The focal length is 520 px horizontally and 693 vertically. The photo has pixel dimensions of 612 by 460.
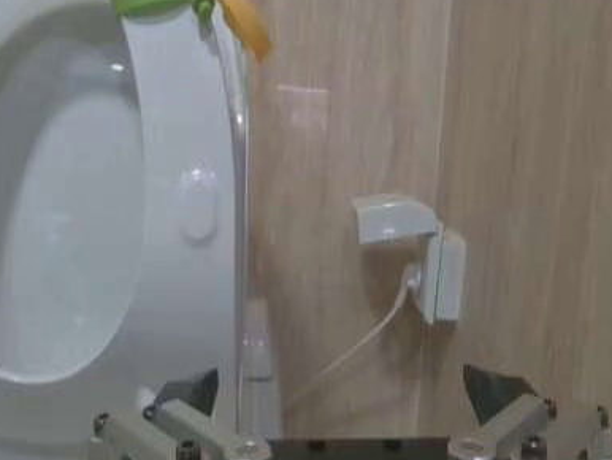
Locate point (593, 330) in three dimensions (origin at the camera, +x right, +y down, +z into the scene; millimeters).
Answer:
(249, 65, 436)

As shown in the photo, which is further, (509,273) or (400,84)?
(400,84)

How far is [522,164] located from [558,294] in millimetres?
125

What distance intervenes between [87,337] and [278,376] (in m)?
0.301

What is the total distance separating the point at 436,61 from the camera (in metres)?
0.746

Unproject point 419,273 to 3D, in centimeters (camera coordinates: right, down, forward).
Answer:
(15.8, 4.5, 71.2)

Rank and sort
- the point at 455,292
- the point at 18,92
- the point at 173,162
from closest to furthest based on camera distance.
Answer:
the point at 173,162 → the point at 18,92 → the point at 455,292

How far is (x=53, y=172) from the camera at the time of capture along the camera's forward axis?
0.552 m

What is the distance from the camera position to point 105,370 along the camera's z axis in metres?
0.460

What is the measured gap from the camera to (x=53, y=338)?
541 millimetres

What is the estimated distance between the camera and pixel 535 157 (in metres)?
0.537

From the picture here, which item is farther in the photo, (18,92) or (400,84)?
(400,84)

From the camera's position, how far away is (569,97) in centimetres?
48.2

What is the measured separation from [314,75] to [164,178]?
0.362m

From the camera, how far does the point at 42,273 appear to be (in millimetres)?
548

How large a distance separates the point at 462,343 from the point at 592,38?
33.4 cm

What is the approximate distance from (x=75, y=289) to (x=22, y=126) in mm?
138

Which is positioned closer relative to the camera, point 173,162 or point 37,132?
point 173,162

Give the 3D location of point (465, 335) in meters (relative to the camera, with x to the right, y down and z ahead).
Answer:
(0.210, 0.104, 0.670)

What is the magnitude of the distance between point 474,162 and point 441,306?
5.95 inches

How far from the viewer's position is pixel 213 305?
45.3cm

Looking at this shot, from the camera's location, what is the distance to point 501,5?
0.610 meters

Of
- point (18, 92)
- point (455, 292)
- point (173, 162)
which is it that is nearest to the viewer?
point (173, 162)
